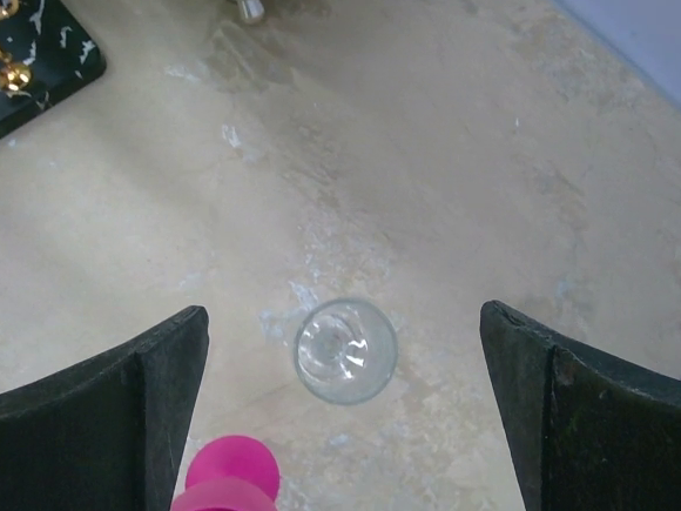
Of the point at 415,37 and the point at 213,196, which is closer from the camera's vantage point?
the point at 213,196

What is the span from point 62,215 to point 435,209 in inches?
12.96

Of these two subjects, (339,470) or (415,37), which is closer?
(339,470)

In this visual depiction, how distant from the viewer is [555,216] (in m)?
0.460

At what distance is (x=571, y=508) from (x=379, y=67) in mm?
435

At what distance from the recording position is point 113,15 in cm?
42.0

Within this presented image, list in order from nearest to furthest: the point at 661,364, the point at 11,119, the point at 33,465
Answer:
the point at 33,465 < the point at 11,119 < the point at 661,364

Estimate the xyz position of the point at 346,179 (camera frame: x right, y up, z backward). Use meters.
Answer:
(0.006, 0.071, -0.432)

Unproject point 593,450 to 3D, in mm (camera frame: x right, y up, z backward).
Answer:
(45, -35, -80)

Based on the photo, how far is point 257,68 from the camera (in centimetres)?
43.5

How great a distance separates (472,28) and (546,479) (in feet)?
1.590

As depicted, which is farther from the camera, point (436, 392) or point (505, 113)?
point (505, 113)

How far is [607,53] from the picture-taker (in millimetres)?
502

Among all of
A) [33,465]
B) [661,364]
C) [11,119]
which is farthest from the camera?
[661,364]

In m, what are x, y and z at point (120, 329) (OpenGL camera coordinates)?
(-0.182, -0.061, -0.381)

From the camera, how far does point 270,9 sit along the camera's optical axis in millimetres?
446

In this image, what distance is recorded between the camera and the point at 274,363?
15.60 inches

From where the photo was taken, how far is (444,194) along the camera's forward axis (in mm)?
445

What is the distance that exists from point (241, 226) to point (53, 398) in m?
0.341

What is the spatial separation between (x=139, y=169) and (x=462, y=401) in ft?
1.162

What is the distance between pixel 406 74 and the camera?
0.458m

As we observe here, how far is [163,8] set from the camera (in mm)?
429

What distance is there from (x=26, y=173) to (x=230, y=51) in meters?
0.209
